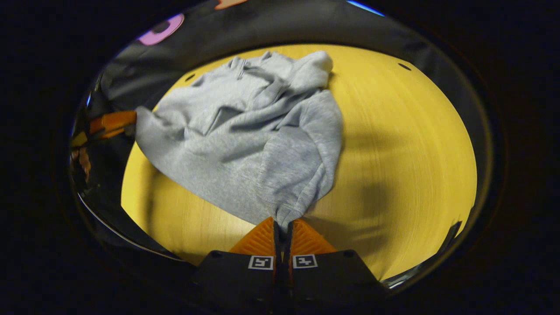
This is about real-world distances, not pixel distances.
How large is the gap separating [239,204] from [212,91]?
0.28 metres

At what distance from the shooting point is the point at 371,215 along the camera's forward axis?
5.35 inches

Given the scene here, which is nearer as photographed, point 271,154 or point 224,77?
point 271,154

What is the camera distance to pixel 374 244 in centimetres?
11.8

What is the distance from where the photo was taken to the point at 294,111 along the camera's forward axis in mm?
174

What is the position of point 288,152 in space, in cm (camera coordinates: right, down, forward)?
(0.8, -1.1, 15.3)

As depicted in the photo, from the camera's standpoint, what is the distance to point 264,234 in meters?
0.10

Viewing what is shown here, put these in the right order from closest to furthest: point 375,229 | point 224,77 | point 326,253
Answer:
point 326,253 < point 375,229 < point 224,77

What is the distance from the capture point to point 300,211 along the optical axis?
0.14 m

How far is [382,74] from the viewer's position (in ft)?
0.72

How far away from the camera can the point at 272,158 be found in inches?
5.95

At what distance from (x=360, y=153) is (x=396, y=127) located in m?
0.10

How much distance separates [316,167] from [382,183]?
97 mm

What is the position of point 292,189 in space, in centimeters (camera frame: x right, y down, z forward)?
(1.2, 3.5, 14.7)

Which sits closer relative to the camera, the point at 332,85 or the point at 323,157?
the point at 323,157

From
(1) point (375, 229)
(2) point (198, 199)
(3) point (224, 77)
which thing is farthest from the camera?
(3) point (224, 77)

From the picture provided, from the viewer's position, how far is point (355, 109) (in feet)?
0.64

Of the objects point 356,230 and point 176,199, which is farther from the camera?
point 176,199

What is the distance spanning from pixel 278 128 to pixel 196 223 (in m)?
0.20

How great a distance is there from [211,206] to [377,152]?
252mm

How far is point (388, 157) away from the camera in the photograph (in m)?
0.16

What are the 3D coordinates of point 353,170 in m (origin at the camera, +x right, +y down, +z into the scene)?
(0.092, 0.014, 0.162)

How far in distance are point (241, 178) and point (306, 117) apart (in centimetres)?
12.2
